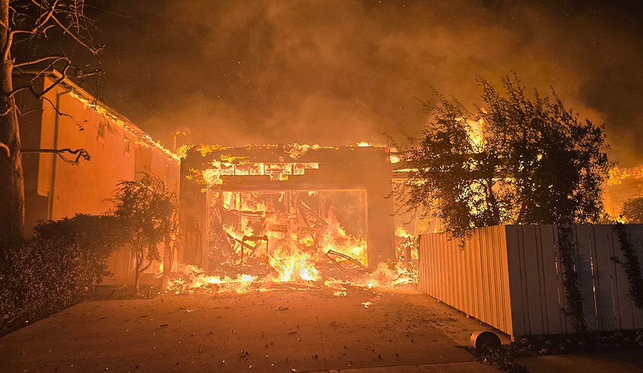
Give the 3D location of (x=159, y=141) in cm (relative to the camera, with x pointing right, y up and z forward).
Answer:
(-1171, 328, 2620)

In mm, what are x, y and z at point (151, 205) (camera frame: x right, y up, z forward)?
(-5802, -632, 12367)

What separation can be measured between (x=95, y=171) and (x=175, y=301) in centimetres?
1082

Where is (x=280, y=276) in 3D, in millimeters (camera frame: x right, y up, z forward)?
(-1764, -3881, 15710)

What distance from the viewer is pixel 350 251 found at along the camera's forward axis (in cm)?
1870

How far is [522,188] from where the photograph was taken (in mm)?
7469

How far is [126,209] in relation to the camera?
39.5 feet

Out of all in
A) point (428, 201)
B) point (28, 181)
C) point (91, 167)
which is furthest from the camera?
point (91, 167)

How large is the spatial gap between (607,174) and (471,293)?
371cm

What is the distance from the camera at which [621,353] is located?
5.52 meters

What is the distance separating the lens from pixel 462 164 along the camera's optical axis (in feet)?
25.3

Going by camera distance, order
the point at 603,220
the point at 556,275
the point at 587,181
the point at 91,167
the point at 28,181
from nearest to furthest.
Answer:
the point at 556,275 → the point at 587,181 → the point at 603,220 → the point at 28,181 → the point at 91,167

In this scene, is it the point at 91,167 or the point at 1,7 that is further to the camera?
the point at 91,167

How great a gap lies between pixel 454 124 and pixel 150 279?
41.5 feet

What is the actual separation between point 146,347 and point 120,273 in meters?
8.11

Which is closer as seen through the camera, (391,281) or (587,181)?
(587,181)

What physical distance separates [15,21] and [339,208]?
17689 millimetres

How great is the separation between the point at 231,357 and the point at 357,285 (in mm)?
8630

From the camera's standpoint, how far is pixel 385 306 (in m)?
9.63

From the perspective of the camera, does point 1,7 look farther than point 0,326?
Yes

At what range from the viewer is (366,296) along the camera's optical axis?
11326 millimetres

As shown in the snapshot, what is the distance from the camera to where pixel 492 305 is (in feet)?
21.5

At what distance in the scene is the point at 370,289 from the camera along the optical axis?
41.7 ft
